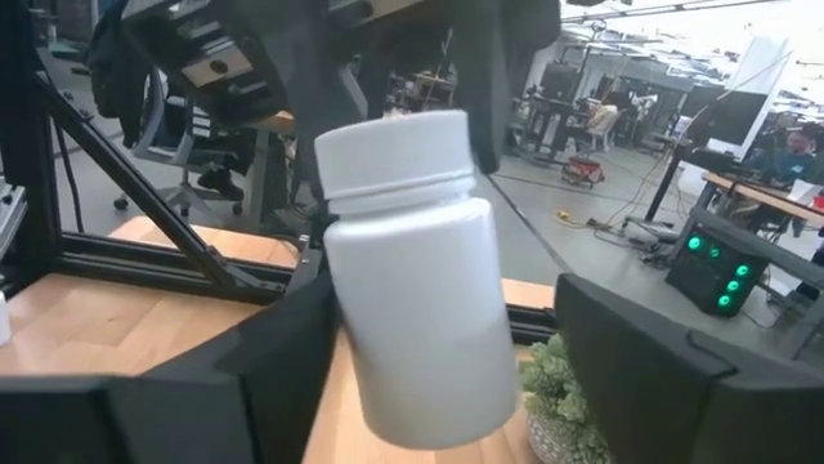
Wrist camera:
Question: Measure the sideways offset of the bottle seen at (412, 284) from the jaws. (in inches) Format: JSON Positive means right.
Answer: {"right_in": -0.4}

